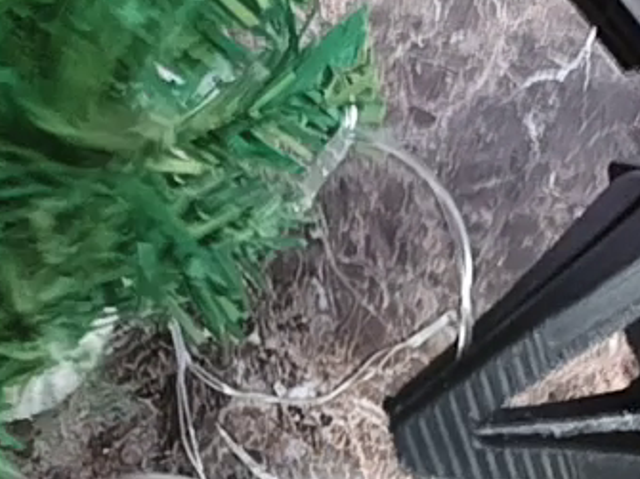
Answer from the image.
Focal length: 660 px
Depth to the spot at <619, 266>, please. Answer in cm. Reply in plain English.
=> Roughly 10.9 cm.
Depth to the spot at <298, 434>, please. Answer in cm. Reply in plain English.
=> Roughly 26.4 cm.
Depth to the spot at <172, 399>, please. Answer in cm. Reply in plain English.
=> Roughly 25.5 cm.
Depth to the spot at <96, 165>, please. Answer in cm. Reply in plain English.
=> Roughly 7.9 cm.
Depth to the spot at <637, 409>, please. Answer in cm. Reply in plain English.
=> Roughly 12.6 cm.
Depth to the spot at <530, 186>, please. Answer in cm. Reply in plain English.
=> Roughly 36.6 cm.
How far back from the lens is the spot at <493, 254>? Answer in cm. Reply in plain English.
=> The depth is 33.5 cm.
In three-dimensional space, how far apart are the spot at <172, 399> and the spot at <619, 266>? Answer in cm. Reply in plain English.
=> Looks like 19.4 cm.
